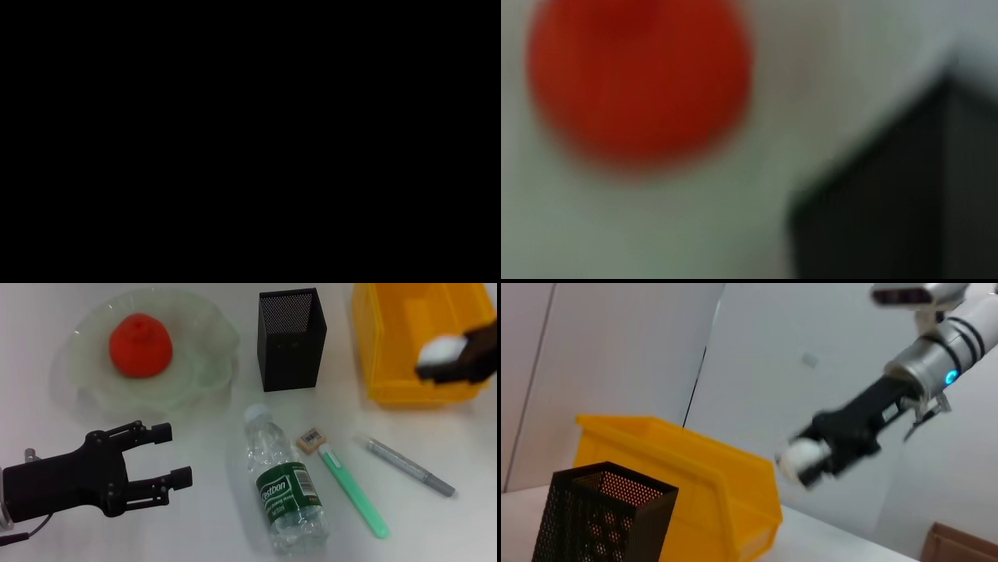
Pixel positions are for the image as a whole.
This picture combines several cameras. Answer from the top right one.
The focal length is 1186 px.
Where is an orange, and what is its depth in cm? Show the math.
Pixel: (641, 50)
Opposite edges: (532, 24), (749, 89)
Size in pixels = √((749 − 532)² + (89 − 24)²) = 227 px
Physical size ≈ 8.2 cm
Depth = focal length × physical size / size in pixels = 1186 × 8.2 / 227 = 42.8 cm
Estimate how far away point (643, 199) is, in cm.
45.5
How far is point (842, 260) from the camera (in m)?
0.306
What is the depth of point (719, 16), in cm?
45.2
